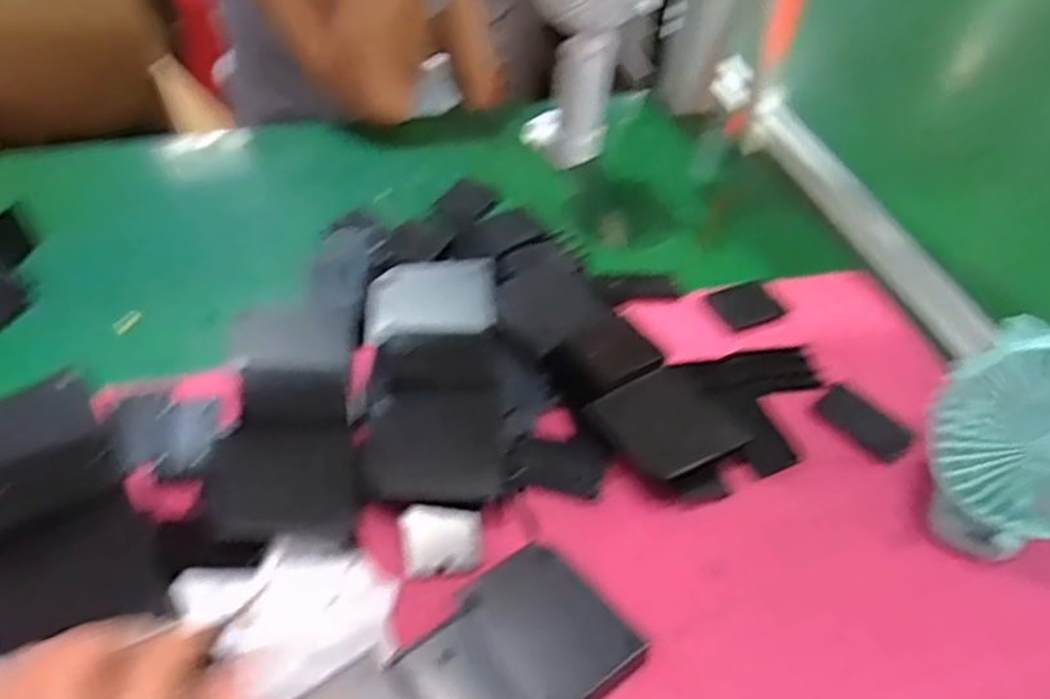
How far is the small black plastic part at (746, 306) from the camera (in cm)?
54.4
